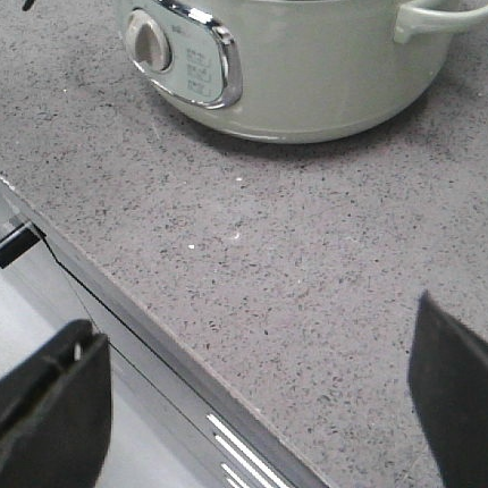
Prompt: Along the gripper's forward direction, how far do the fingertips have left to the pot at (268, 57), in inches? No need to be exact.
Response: About 9 in.

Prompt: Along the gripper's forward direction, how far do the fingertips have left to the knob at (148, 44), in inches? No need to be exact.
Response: About 10 in.

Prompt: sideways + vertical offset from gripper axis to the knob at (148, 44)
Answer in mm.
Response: It's 65 mm left and 41 mm up.

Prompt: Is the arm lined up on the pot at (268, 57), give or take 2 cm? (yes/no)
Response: No.

